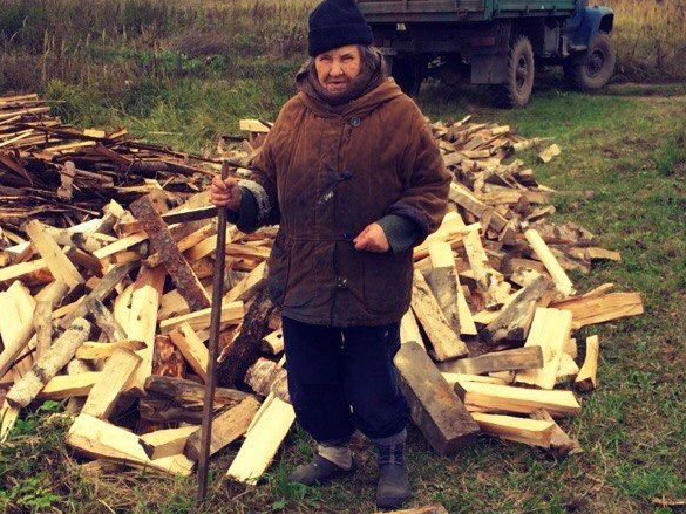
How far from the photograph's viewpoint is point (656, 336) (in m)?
5.11

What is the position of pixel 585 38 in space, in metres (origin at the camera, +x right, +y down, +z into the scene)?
(4.36, -3.93, 15.03)

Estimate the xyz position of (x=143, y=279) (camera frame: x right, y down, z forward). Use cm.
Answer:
(-118, 13, 487)

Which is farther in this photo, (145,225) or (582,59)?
(582,59)

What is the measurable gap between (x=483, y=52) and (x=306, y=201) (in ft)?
32.4

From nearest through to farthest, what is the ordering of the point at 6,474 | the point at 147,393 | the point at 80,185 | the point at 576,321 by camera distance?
1. the point at 6,474
2. the point at 147,393
3. the point at 576,321
4. the point at 80,185

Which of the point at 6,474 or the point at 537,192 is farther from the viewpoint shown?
the point at 537,192

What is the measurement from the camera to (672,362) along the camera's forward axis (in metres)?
4.80

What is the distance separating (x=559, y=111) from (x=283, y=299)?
10560 mm

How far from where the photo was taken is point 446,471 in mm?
3775

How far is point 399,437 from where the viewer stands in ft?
11.7

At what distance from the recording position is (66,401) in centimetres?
416

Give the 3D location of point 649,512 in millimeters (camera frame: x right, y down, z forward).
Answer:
(1311, 1096, 3507)

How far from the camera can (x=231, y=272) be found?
16.9ft

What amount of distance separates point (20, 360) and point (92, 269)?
805 millimetres

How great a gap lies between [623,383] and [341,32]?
9.04ft

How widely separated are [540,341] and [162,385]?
2152 mm

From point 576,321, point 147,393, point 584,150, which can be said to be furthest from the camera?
point 584,150

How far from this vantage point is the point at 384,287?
3.13 m

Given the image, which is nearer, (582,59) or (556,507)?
(556,507)

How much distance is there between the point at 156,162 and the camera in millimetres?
6828

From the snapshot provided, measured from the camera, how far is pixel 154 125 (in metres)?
10.8

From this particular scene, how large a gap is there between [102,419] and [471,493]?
1779mm
